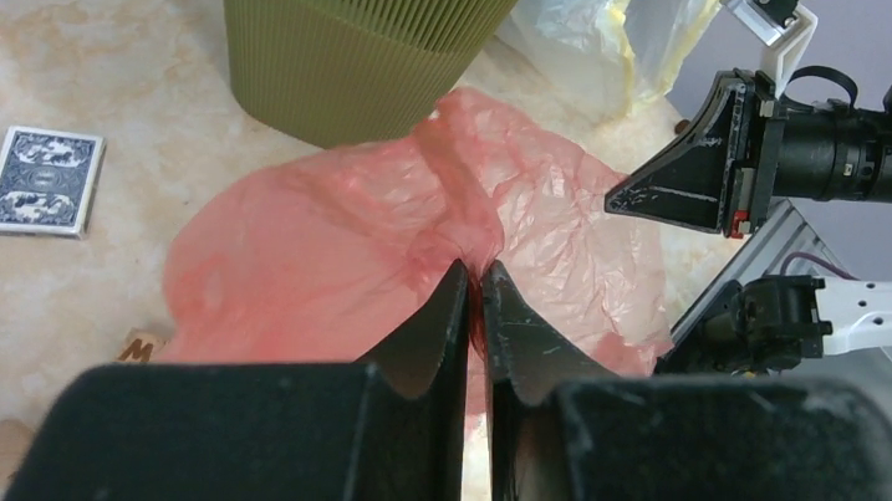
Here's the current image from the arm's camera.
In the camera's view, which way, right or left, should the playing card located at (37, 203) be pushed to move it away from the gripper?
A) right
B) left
B

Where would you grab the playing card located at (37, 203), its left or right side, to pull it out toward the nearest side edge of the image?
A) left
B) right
A

